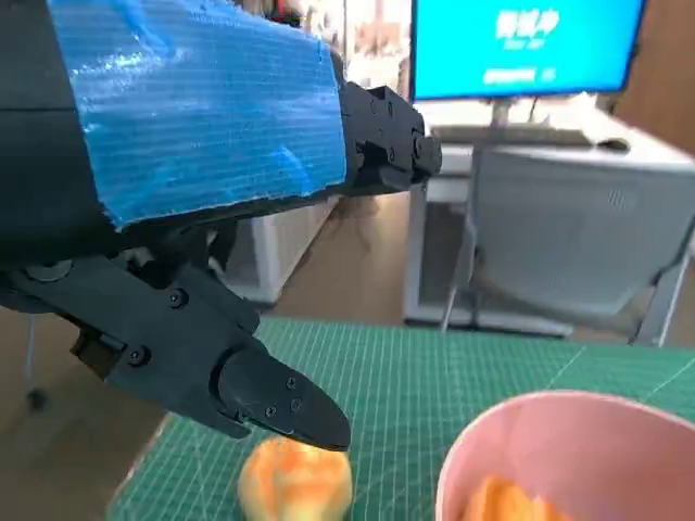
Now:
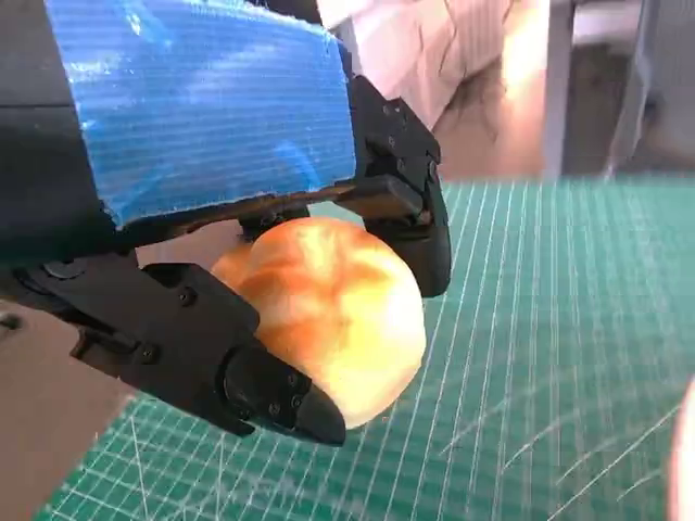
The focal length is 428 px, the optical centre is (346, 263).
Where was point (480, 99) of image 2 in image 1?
[355, 216]
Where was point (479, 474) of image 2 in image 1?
[369, 517]
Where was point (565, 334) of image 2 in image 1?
[414, 433]
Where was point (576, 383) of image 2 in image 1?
[419, 462]
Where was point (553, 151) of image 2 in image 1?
[413, 270]
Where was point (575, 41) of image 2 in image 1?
[428, 200]
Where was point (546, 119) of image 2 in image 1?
[409, 246]
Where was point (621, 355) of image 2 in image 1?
[442, 445]
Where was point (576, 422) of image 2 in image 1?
[418, 484]
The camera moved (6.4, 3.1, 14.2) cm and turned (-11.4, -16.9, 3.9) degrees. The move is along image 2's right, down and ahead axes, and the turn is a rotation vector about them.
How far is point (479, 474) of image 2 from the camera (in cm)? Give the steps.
In image 1: (369, 517)
Lens distortion: small
Without the rotation = (369, 517) rotated by (11.4, 16.9, -3.9) degrees = (508, 418)
Parallax in y = 418 - 474 = -56 px
Pixels from centre = 418 - 263 = 155 px
Depth = (focal length × move down - pixels from centre × move ahead) / parallax = (428 × 3.1 - 155 × 14.2) / (-56) = (1326.8 - 2201) / (-56) = -874.2 / (-56) = 15.6 cm
